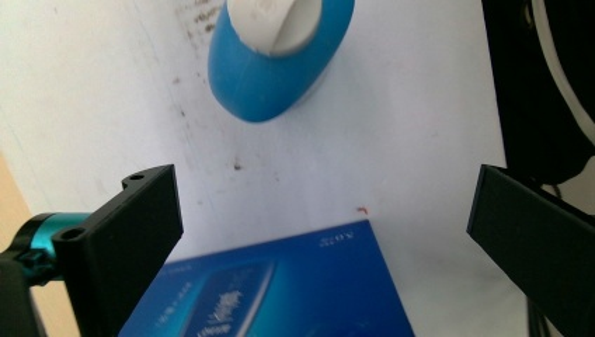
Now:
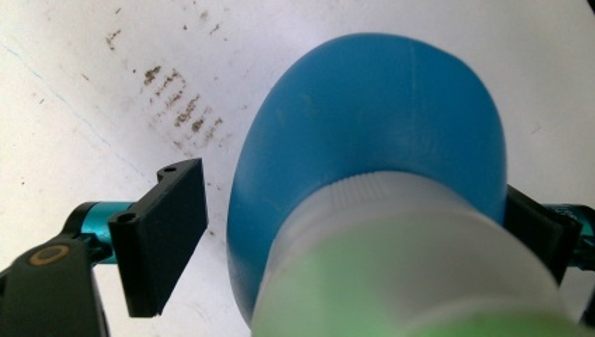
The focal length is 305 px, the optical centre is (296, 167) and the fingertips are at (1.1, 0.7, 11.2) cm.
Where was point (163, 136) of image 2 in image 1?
[182, 26]
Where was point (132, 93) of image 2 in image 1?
out of view
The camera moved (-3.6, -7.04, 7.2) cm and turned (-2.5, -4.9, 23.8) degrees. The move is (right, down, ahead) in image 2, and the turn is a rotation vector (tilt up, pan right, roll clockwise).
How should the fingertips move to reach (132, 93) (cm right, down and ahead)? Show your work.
In image 1: out of view, so can't triangulate
Estimated depth ≈ 21.4 cm
Right of the camera = (x - centre x) · depth / focal length = (132 - 296) · 21.4 / 305 = -11.5 cm
Down from the camera = (y - centre y) · depth / focal length = (93 - 167) · 21.4 / 305 = -5.2 cm
From the fingertips = (right, down, depth) - fingertips = (-11.5, -5.2, 21.4) - (1.1, 0.7, 11.2) = (-12.6, -5.9, 10.2) cm
Would the fingertips close on that exact spot? no
